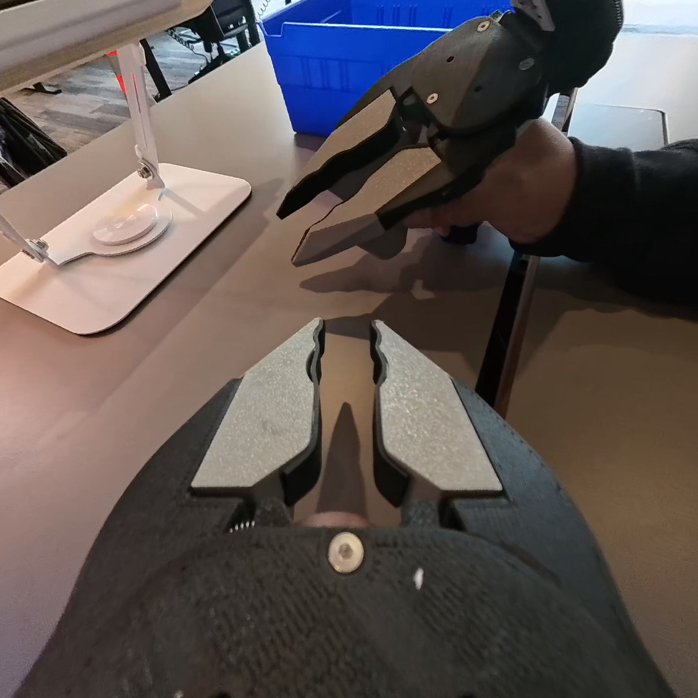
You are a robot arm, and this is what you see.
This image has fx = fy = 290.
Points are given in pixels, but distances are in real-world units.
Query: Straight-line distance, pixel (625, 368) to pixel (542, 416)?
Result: approximately 7 centimetres
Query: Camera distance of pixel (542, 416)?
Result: approximately 18 centimetres
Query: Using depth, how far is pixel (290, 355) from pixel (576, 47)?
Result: approximately 19 centimetres
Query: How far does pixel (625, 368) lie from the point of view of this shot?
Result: approximately 19 centimetres
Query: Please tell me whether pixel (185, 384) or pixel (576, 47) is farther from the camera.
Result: pixel (185, 384)
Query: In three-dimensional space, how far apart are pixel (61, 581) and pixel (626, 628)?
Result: approximately 23 centimetres
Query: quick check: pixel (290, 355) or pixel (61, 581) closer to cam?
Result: pixel (290, 355)
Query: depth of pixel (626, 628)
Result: approximately 4 centimetres
